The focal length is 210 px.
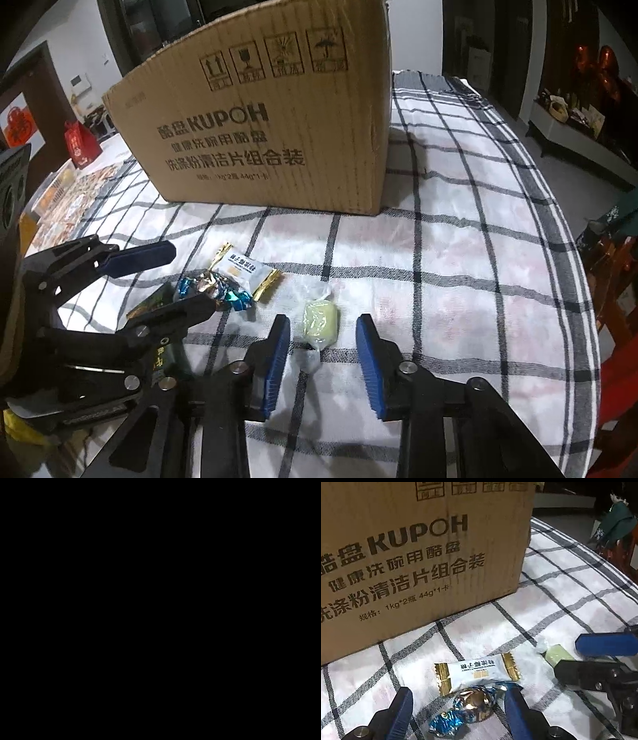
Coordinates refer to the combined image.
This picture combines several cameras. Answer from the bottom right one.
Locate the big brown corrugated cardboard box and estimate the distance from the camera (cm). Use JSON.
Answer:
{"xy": [378, 569], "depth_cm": 12.0}

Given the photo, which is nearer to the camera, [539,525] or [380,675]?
[380,675]

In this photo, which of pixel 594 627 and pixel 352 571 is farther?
pixel 594 627

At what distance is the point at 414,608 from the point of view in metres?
0.159

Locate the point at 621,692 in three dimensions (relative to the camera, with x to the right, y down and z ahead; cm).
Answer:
(7.4, 3.8, 8.5)

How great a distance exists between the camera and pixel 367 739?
63mm

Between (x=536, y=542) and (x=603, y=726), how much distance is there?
267 mm

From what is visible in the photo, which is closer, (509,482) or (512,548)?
(509,482)

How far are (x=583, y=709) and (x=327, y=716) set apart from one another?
0.195 meters

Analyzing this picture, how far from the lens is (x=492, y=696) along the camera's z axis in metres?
0.127

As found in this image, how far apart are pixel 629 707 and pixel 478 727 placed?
9.3cm

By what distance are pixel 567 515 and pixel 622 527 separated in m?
2.806

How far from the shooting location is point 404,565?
0.130m

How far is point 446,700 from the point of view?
0.443ft

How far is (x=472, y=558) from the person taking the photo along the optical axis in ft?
0.511

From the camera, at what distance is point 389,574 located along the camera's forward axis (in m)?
0.127

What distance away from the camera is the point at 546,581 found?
0.239m

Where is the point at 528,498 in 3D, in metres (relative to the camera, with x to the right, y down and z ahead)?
(0.038, -0.086, 0.142)
